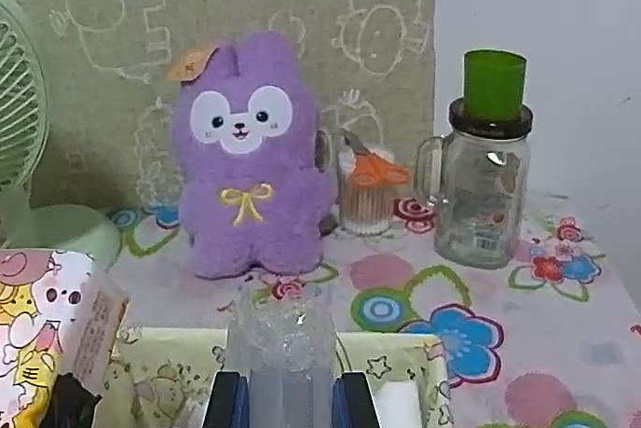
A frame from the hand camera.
If a crop box centered on the purple plush toy located at (257, 199) were slid until it was centered on the green lid located at (490, 72), would it slide right or left?
1: right 2: left
Answer: 1
Pushing the green lid located at (490, 72) leftward: does that bring it nearer the image centre?
1: no 2: yes
Answer: 2
Treating the image as a 2D array with row 0 at the bottom, is the purple plush toy located at (257, 199) in a higher-numbered row than the green lid located at (490, 72)?
1: no 2: yes
Answer: 1
